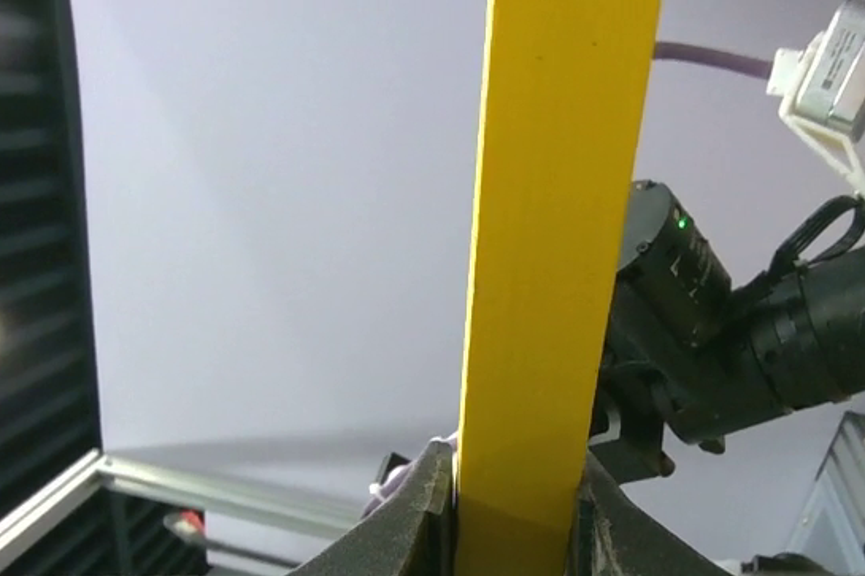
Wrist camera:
In the left-right direction, the yellow bar @ (543, 313) is displaced from the claw by 0.2 inches to the right.
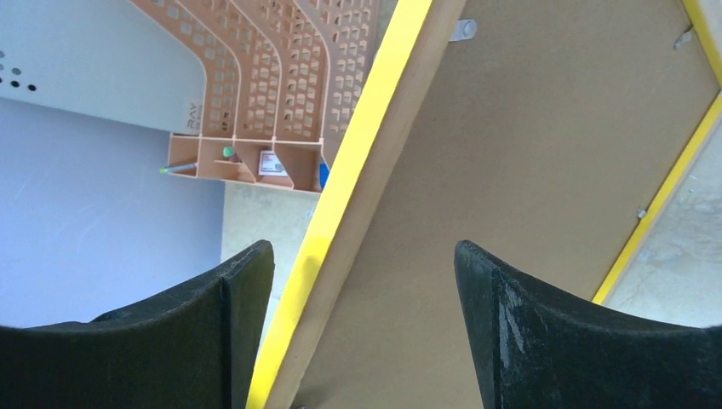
In the left-right direction, the rack @ (281, 85) is displaced from the claw by 4.4 inches to the left.
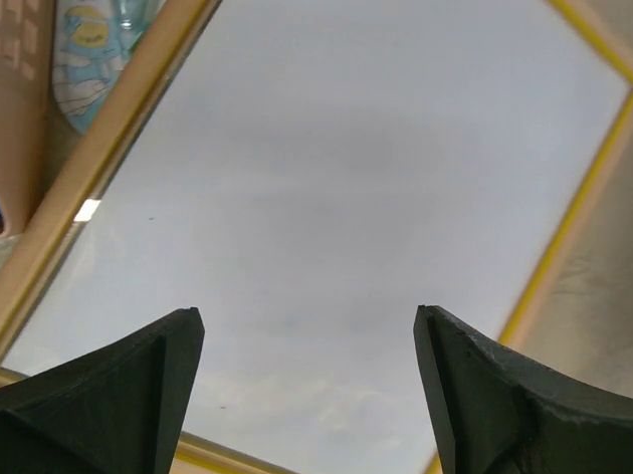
In the left-right direction, the white sheet @ (332, 181) is displaced from the claw by 0.3 inches to the right.
